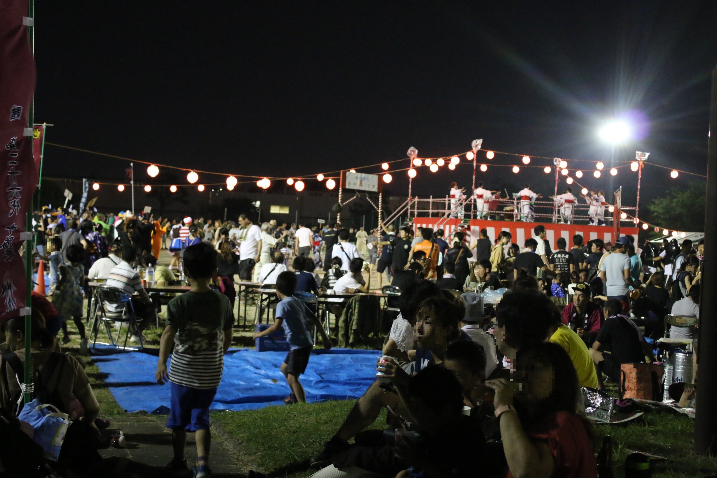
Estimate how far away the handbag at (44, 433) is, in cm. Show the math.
Edges: (18, 415), (65, 434)
Real span ≈ 27.0 cm
Span in pixels = √((65 − 18)² + (434 − 415)²) = 51 px
Focal length ≈ 630 px
Depth = focal length × real span ÷ span in pixels = 630 × 27.0 ÷ 51 = 333.5 cm
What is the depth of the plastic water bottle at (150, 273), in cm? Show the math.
Edges: (150, 263), (149, 286)
Real span ≈ 38.3 cm
Span in pixels = √((150 − 149)² + (286 − 263)²) = 23 px
Depth = focal length × real span ÷ span in pixels = 630 × 38.3 ÷ 23 = 1049.1 cm
